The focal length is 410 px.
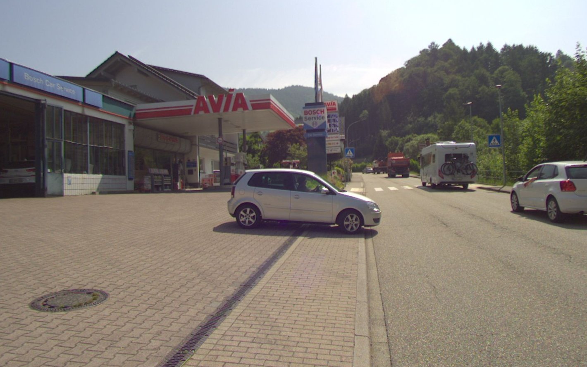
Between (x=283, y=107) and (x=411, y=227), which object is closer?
(x=411, y=227)

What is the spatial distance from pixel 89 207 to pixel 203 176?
73.8 feet

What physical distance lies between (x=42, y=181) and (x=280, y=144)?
39839mm

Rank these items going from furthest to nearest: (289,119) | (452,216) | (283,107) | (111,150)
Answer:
(289,119) > (283,107) > (111,150) > (452,216)

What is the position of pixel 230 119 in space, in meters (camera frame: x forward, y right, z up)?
(24.47, -3.73, 3.71)

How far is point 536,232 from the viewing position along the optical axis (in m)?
8.31

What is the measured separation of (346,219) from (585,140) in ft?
51.5

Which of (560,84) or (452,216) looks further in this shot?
(560,84)

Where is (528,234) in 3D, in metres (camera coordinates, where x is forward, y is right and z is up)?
(8.25, 4.69, -0.98)

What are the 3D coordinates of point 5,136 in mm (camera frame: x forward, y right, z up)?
(20697, -14369, 2324)

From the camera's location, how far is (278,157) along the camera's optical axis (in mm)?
61735

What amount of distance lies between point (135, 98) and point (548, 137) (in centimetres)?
2438

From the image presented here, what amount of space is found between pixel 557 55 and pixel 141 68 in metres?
26.3

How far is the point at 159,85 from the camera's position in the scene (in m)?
31.3

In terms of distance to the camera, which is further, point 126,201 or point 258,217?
point 126,201

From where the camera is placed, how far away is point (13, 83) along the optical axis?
15.0m

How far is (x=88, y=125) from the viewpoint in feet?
63.9

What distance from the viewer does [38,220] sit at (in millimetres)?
9657

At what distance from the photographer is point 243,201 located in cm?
991

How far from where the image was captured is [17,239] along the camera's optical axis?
7.49 metres

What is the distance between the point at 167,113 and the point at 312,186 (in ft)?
47.2

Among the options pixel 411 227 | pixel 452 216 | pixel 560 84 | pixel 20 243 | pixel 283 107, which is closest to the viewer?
pixel 20 243

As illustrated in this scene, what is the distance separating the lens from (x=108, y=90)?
23.3 meters
